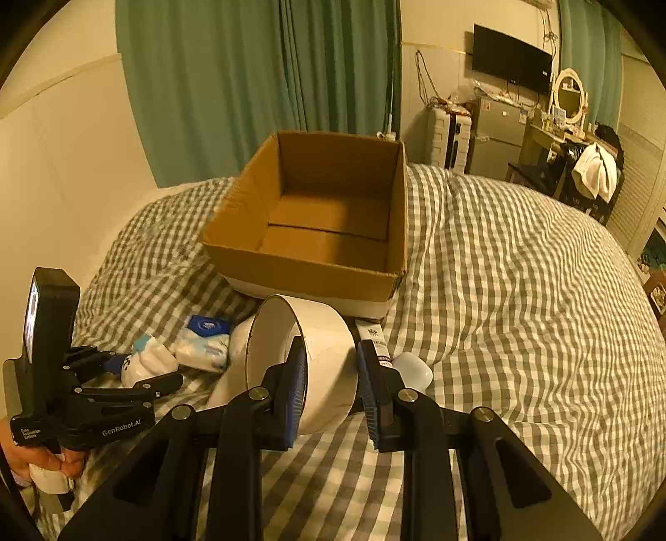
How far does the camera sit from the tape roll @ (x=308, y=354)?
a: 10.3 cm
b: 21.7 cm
a

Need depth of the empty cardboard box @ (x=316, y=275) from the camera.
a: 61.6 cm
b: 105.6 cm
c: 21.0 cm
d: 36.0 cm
c

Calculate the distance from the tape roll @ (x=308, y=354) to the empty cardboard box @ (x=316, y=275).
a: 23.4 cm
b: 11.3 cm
b

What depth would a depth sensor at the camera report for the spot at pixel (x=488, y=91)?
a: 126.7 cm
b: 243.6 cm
a

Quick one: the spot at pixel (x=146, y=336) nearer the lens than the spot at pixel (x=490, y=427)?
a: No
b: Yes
a

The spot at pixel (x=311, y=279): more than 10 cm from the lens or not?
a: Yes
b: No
a

